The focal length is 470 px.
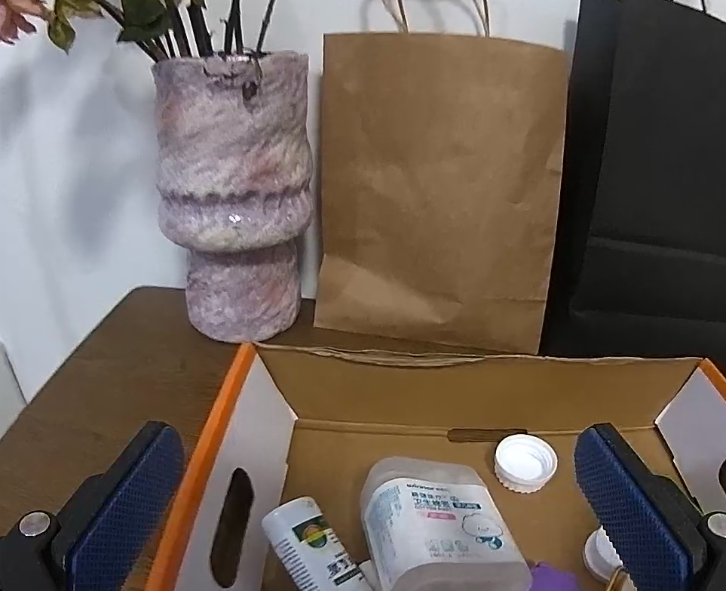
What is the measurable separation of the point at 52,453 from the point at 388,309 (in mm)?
297

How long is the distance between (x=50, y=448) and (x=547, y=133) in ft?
1.462

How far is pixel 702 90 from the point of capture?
0.256 metres

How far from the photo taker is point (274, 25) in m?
0.362

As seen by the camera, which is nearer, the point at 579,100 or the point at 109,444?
the point at 109,444

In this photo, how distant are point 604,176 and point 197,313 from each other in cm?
34.9

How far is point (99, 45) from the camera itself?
380 mm

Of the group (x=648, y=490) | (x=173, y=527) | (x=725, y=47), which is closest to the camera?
(x=648, y=490)

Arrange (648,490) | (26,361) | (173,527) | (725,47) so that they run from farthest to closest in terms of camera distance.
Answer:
(26,361) > (725,47) > (173,527) > (648,490)

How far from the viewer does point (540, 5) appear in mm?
330

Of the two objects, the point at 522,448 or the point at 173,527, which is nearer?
the point at 173,527

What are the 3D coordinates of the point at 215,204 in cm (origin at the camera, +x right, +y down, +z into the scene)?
(-10.7, -6.5, 31.9)

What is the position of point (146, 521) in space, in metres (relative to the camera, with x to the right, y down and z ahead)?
(-0.047, 0.048, 0.083)

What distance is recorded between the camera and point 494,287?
379mm

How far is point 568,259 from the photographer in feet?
1.145

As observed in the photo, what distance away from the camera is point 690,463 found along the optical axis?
253mm

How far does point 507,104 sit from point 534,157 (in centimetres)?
4.7

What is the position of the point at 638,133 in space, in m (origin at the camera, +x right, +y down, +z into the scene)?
(0.200, -0.117, 0.280)

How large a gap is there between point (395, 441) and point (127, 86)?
42.1 centimetres

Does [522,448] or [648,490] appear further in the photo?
[522,448]

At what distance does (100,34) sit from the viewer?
0.374 metres

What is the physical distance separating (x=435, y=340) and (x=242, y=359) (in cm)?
19.1

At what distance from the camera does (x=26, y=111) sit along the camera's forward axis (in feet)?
1.361
